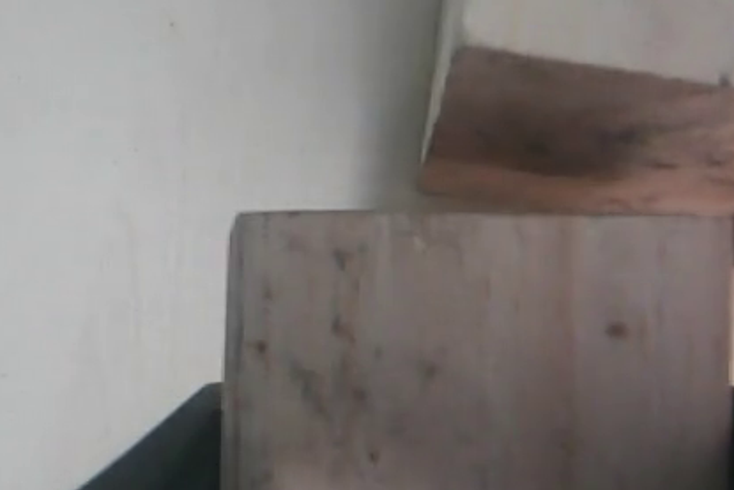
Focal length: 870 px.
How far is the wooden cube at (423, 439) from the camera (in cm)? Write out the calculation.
Physical size: about 5.6 cm
Edges: (223, 436), (727, 444)
Size in pixels = sqrt((727 - 223)^2 + (444 - 436)^2) = 504 px
Distance = focal length * physical size / size in pixels = 870 * 5.6 / 504 = 9.7 cm
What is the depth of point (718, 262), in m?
0.099
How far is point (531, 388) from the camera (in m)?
0.093
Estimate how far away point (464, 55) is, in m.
0.114
